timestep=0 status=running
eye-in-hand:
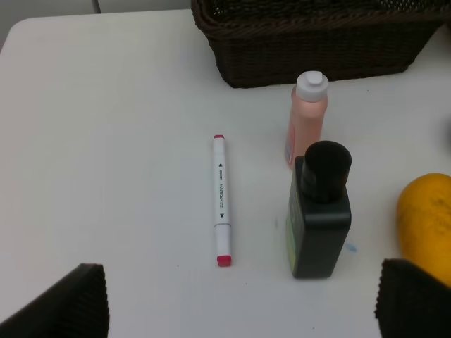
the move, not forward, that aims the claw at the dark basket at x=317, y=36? Right: 9.4 cm; up: 2.9 cm.
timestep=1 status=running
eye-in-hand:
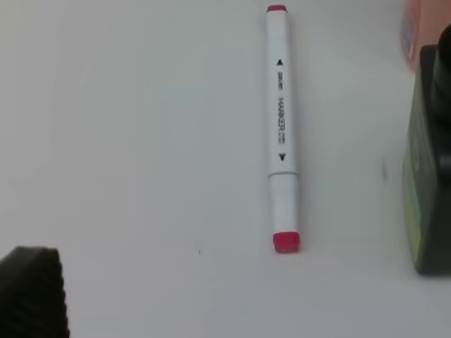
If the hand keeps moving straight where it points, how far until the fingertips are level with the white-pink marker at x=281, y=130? Approximately 26.8 cm.
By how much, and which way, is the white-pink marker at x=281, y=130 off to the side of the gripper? Left: 0.9 cm.
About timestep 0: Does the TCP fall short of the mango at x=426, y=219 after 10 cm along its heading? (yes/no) Yes.
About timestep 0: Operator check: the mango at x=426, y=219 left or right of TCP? Right.
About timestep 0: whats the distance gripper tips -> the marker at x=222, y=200 Approximately 29.2 cm.
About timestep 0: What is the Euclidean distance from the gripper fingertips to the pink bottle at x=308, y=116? Approximately 28.3 cm.
